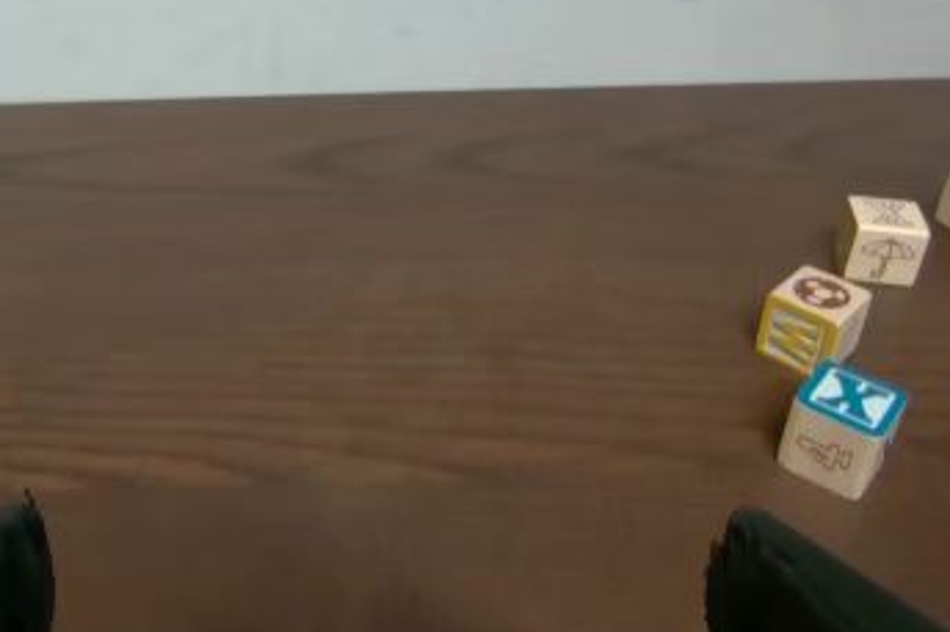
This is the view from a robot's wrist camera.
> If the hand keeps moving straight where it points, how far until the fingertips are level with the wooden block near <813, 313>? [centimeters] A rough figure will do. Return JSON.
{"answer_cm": 23}
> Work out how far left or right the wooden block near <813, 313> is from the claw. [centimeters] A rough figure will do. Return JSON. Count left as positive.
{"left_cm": -17}
